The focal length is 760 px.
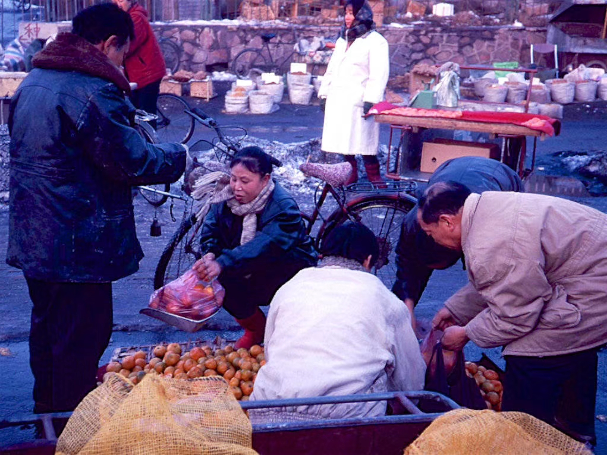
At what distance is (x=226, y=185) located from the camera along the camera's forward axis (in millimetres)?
4766

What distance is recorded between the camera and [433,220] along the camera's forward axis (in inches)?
128

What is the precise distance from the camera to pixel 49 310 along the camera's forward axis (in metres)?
3.63

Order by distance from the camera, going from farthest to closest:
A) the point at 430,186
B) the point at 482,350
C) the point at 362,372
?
the point at 482,350
the point at 430,186
the point at 362,372

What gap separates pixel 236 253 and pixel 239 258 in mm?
34

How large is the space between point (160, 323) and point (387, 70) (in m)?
4.14

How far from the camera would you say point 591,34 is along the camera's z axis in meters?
18.2

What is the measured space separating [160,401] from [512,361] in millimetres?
1920

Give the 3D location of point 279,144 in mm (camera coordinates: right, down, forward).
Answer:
(-338, -1180, 10781)

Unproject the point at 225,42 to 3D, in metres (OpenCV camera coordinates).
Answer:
(-1.80, -4.26, 17.41)

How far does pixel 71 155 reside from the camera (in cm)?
342

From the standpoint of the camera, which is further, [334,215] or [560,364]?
[334,215]

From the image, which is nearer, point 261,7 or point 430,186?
point 430,186

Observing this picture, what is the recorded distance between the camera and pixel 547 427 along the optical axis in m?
2.22

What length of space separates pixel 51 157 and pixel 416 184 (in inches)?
147

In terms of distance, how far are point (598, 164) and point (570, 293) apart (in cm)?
824

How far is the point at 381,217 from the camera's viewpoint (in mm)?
6332

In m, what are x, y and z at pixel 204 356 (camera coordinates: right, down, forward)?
(-0.61, 0.80, 4.70)

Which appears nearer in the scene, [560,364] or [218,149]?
[560,364]

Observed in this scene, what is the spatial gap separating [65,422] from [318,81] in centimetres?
1345

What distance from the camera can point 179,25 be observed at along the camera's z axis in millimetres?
16985

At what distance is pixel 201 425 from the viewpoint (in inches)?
84.5

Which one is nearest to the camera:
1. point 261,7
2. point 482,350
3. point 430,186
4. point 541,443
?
point 541,443
